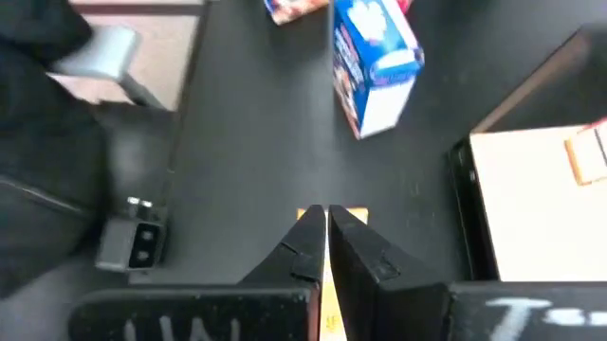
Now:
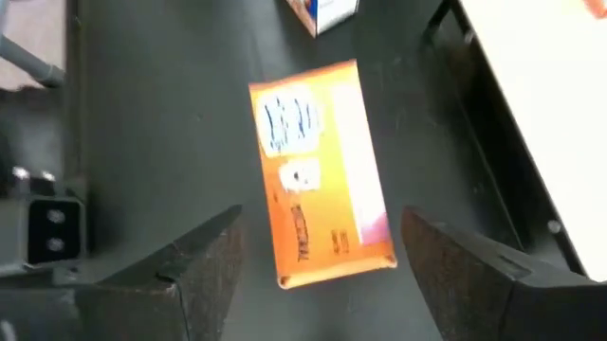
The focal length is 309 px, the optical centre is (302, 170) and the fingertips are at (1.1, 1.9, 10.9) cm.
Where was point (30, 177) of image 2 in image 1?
[138, 205]
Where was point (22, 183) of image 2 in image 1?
[132, 209]
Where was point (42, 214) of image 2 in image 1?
[139, 233]
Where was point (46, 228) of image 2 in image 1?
[139, 243]
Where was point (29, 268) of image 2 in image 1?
[126, 270]
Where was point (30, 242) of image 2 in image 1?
[132, 252]
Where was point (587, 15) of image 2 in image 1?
[572, 182]
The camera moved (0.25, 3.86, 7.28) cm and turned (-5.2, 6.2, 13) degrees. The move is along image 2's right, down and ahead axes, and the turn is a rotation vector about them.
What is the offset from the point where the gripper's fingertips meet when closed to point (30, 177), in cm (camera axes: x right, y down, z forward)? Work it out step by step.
Match in image 1: (138, 205)
Lens distortion: small
Corrected for the turn = (138, 205) rotated by (5.2, -6.2, -13) degrees = (105, 220)
Disparity in x = 105 - 30 = 75 px
Pixels from centre = 105 - 302 = -197 px
Depth = (focal length * move right - pixels from centre * move ahead) / disparity = (309 * 0.25 - (-197) * 7.28) / 75 = (77.25 - (-1434.16)) / 75 = 1511.41 / 75 = 20.2 cm
Right of the camera ~ -18.0 cm
Down from the camera ~ 0.5 cm
From the fingertips = (right, down, depth) - fingertips = (-18.0, 0.5, 20.2) - (1.1, 1.9, 10.9) = (-19.1, -1.4, 9.3) cm
Between the fingers? no
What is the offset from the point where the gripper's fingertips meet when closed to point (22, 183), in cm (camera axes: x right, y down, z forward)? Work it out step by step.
Match in image 1: (132, 209)
Lens distortion: small
Corrected for the turn = (132, 209) rotated by (5.2, -6.2, -13) degrees = (100, 226)
Disparity in x = 100 - 22 = 78 px
Pixels from centre = 100 - 302 = -202 px
Depth = (focal length * move right - pixels from centre * move ahead) / disparity = (309 * 0.25 - (-202) * 7.28) / 78 = (77.25 - (-1470.56)) / 78 = 1547.81 / 78 = 19.8 cm
Right of the camera ~ -18.2 cm
Down from the camera ~ 0.8 cm
From the fingertips = (right, down, depth) - fingertips = (-18.2, 0.8, 19.8) - (1.1, 1.9, 10.9) = (-19.3, -1.1, 8.9) cm
Between the fingers? no
